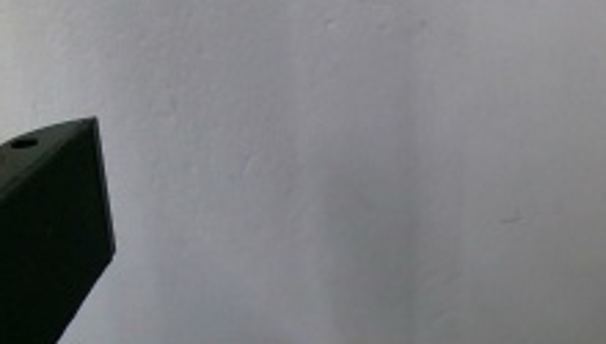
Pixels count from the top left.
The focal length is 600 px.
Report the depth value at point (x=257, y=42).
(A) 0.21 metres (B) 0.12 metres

A

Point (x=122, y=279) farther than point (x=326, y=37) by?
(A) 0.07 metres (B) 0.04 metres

B

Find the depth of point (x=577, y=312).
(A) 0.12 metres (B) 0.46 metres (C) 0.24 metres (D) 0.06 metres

C

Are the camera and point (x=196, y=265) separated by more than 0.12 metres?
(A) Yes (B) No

A

